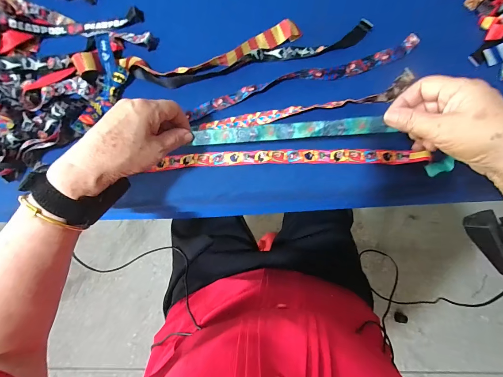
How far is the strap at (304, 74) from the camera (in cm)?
39.4
